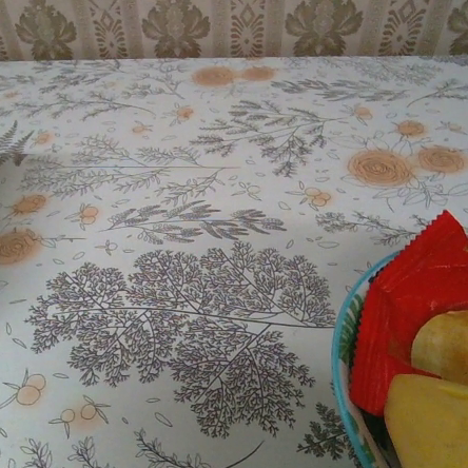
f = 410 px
distance left right from fingers to the red packet seen at <426, 285>?
A. 3.5 inches to the left B. 3.5 inches to the right
B
Is the gripper to the left of the bowl seen at <336, 374> in the image?
A. Yes B. No
A
